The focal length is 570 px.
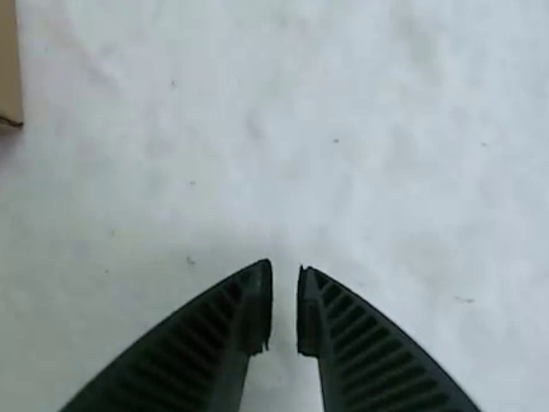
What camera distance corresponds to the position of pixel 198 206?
16.0cm

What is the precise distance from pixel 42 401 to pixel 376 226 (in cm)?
10.2

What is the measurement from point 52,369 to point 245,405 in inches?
2.09

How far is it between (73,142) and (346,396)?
0.110 meters

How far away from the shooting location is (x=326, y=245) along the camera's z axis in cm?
15.6

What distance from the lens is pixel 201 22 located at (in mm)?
167

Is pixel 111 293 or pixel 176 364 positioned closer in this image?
pixel 176 364

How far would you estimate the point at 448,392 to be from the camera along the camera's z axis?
9.2 centimetres

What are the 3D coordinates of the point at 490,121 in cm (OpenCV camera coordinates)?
(6.1, -2.4, 15.8)

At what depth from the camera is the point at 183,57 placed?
166mm

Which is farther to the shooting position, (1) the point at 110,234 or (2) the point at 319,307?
(1) the point at 110,234

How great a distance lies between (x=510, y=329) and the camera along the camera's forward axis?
150 mm

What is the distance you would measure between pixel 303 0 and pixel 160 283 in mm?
90

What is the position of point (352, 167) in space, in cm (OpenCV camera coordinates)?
(2.2, -1.1, 15.8)

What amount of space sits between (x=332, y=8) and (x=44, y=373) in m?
0.129

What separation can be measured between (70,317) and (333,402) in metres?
0.090

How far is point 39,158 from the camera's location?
0.165m

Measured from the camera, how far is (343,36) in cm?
16.4

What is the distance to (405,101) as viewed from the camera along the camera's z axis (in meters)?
0.160

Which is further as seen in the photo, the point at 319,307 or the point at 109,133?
the point at 109,133

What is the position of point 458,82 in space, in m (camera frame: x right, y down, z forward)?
(0.052, -0.035, 0.160)
